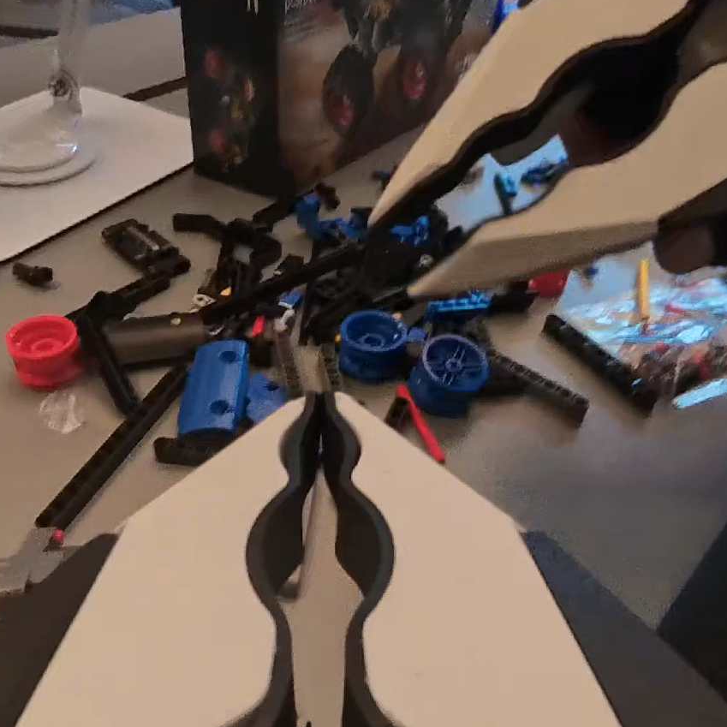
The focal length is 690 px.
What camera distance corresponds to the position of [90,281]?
374mm

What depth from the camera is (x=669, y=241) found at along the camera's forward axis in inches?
7.75

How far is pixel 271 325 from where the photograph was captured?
35.2 centimetres

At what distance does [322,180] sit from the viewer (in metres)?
0.484

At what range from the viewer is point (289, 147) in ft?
1.454

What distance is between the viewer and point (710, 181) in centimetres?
18.3

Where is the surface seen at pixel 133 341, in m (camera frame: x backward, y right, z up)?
(-0.317, -0.108, 0.008)

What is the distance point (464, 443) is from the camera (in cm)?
30.0

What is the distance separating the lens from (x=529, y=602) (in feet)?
0.268

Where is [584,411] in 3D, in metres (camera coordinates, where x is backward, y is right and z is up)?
(-0.313, 0.096, -0.024)

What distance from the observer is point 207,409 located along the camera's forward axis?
0.935ft
